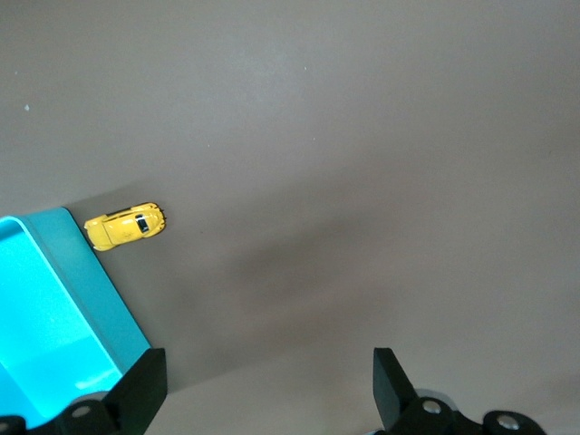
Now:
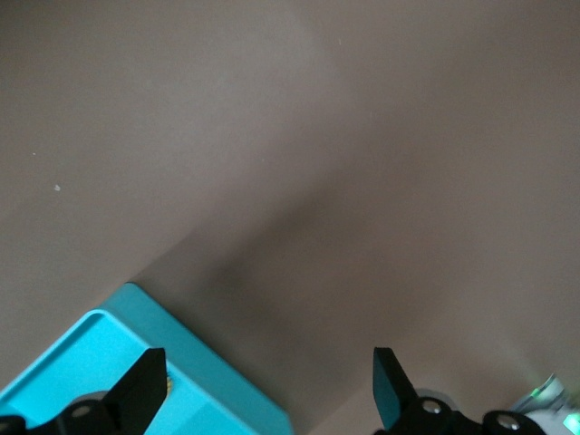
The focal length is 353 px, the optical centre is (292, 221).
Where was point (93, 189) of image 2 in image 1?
[58, 120]
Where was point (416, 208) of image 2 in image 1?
[330, 233]
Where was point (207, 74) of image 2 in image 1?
[183, 58]
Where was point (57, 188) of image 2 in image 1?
[27, 107]
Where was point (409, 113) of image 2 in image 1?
[348, 150]
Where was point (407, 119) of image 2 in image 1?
[345, 154]
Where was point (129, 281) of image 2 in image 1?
[63, 206]
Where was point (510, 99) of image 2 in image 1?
[442, 169]
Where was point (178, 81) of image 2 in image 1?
[156, 54]
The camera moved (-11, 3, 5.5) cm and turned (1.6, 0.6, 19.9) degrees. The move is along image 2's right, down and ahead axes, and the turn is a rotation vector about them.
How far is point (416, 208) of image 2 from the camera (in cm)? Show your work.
Match in image 1: (330, 233)
Lens distortion: small
With the camera's turn undone = (330, 233) rotated by (-1.6, -0.6, -19.9) degrees = (330, 230)
Shift in x = 330 - 416 = -86 px
Pixels from centre = 330 - 292 = 38 px
Depth = (focal length · move right - pixels from centre · move ahead) / shift = (353 · (-11) - 38 · 5.5) / (-86) = (-3883 - 209) / (-86) = -4092 / (-86) = 47.6 cm
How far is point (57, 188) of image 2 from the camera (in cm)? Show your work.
Match in image 1: (27, 107)
Lens distortion: small
With the camera's turn undone = (27, 107) rotated by (-1.6, -0.6, -19.9) degrees = (1, 214)
Shift in x = 1 - 57 = -56 px
Pixels from centre = 1 - 292 = -291 px
Depth = (focal length · move right - pixels from centre · move ahead) / shift = (353 · (-11) - (-291) · 5.5) / (-56) = (-3883 - (-1600.5)) / (-56) = -2282.5 / (-56) = 40.8 cm
